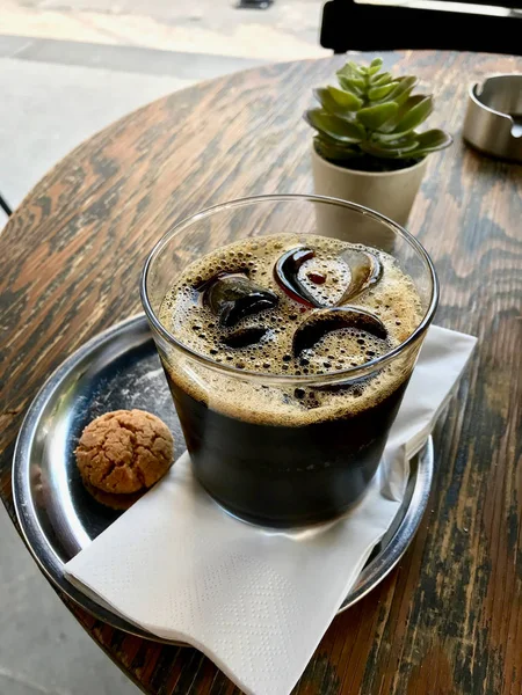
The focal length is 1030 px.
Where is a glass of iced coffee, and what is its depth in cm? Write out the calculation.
Location: (288, 346)
Edge pixels: (281, 525), (292, 196)
Size in pixels = √((292 - 281)² + (525 - 196)²) = 329 px
Real size ≈ 10.9 cm
Distance from the camera = focal length × real size / size in pixels = 1030 × 10.9 / 329 = 34.1 cm
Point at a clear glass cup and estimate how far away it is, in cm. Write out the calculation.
Location: (259, 431)
Edge pixels: (280, 197), (282, 526)
Size in pixels = √((282 - 280)² + (526 - 197)²) = 329 px
Real size ≈ 10.9 cm
Distance from the camera = focal length × real size / size in pixels = 1030 × 10.9 / 329 = 34.1 cm
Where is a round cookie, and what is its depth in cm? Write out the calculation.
Location: (124, 452)
Edge pixels: (78, 465), (172, 438)
Size in pixels = √((172 - 78)² + (465 - 438)²) = 98 px
Real size ≈ 3.5 cm
Distance from the camera = focal length × real size / size in pixels = 1030 × 3.5 / 98 = 36.8 cm
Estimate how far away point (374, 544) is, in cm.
34.4
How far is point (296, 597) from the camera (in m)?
0.326
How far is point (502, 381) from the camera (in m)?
0.413
